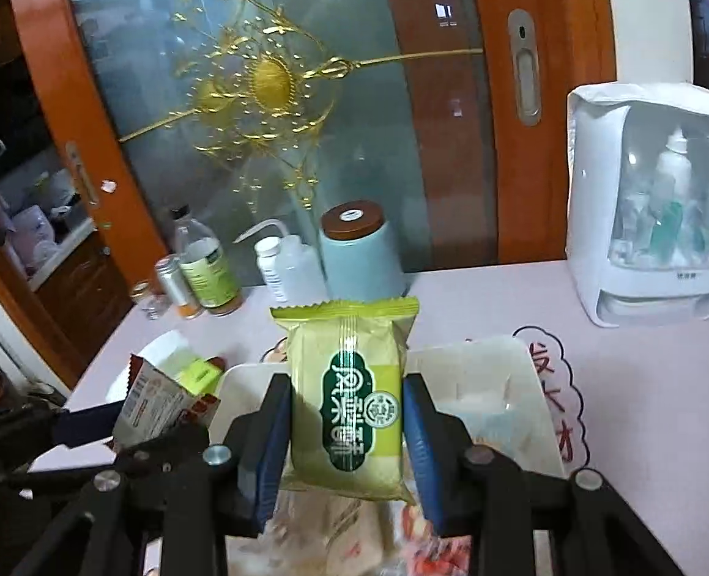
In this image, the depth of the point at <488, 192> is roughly 52.8 centimeters.
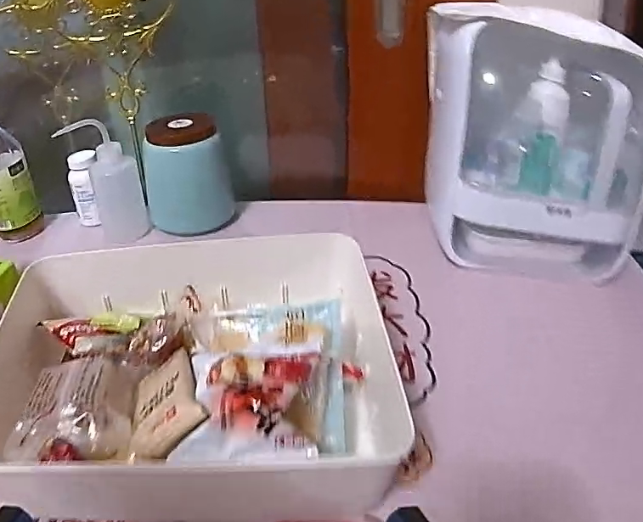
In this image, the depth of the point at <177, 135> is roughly 57.7 centimeters.
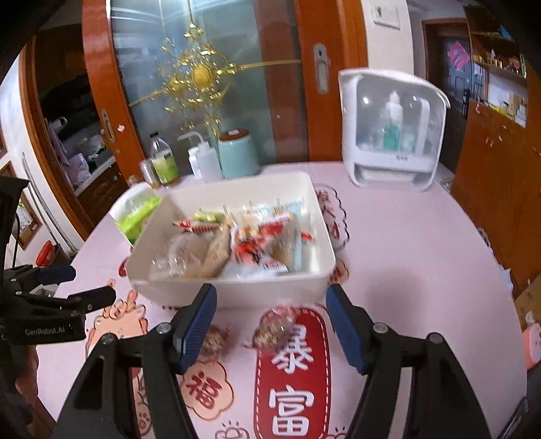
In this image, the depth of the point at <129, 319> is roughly 28.5 centimeters.
